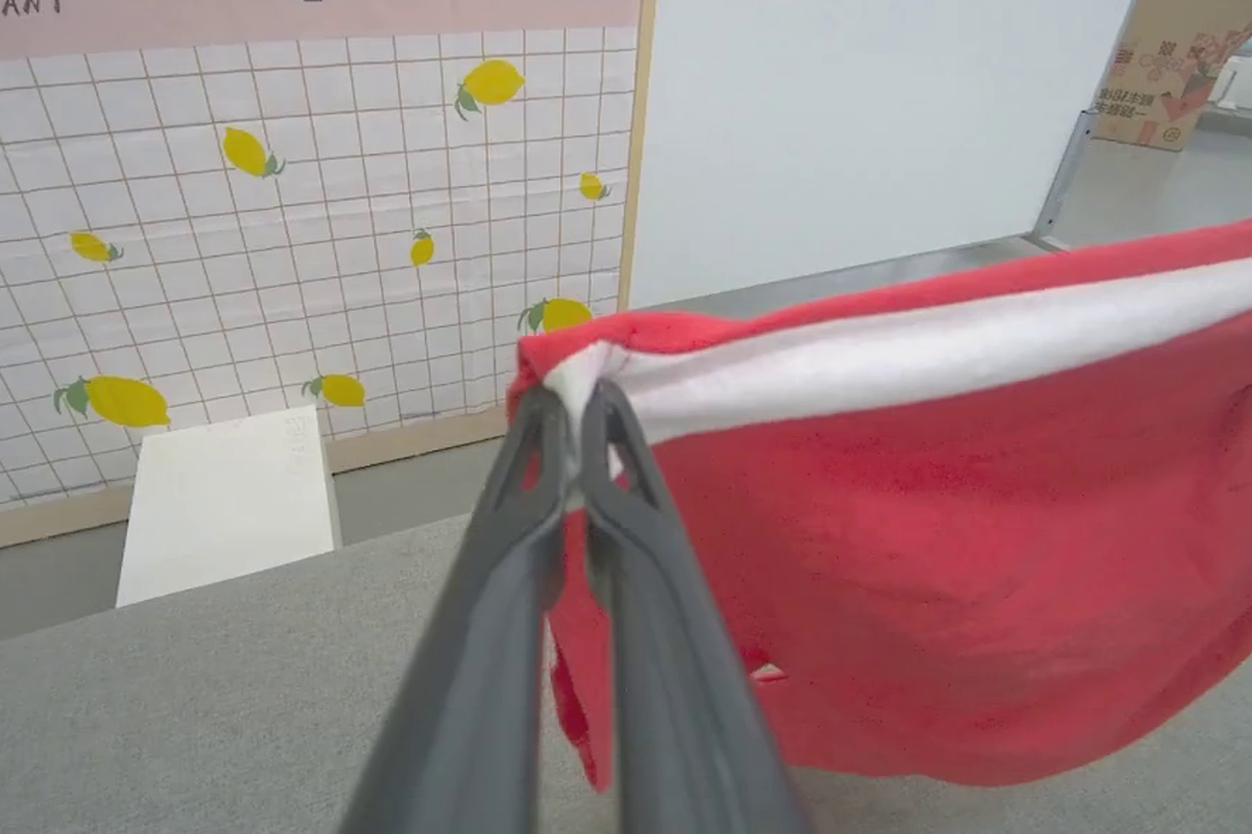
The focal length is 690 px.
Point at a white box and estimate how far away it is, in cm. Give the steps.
Location: (225, 500)
Edges: (129, 522), (330, 479)
Size in pixels = sqrt((330 - 129)**2 + (522 - 479)**2) = 206 px
True size ~ 23.2 cm
Distance = focal length * true size / size in pixels = 690 * 23.2 / 206 = 77.7 cm
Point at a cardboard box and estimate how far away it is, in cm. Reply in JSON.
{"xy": [1179, 43], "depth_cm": 221.8}
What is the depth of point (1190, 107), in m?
2.31
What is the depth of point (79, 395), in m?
0.84
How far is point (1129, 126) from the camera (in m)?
2.47
